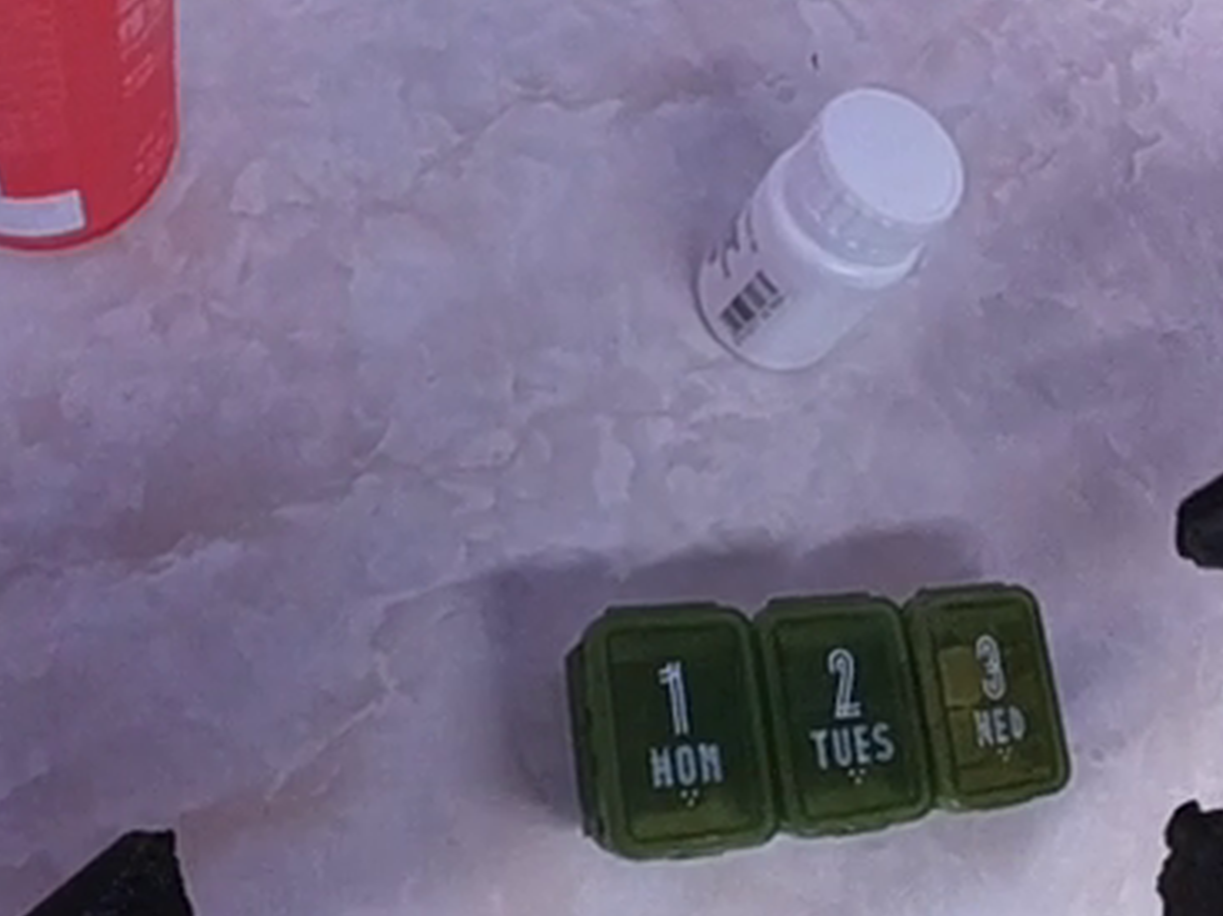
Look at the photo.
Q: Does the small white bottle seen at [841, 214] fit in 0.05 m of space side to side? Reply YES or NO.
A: YES
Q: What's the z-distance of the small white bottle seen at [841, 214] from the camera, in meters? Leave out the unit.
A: 0.202
